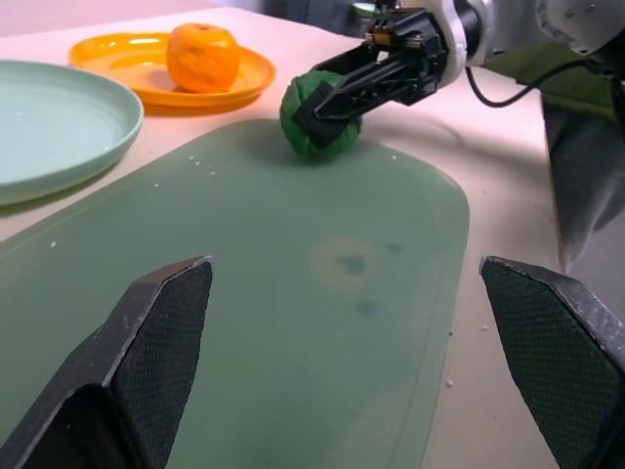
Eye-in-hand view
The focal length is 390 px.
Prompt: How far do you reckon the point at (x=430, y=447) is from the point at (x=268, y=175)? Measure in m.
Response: ~0.189m

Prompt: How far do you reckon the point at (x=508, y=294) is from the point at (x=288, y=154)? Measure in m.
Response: ~0.226m

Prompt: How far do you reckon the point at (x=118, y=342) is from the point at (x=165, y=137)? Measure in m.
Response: ~0.265m

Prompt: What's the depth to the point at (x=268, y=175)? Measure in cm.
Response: ~26.6cm

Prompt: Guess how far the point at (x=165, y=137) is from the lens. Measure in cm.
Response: ~29.5cm

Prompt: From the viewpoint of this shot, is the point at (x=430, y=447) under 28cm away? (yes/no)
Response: yes

